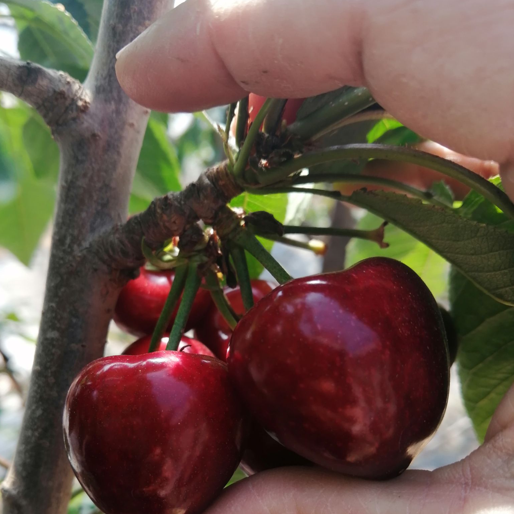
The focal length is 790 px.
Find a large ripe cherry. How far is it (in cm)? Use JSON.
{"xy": [346, 367], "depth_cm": 10.4}
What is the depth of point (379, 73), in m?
0.099
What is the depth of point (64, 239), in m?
0.126
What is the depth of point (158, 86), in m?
0.112
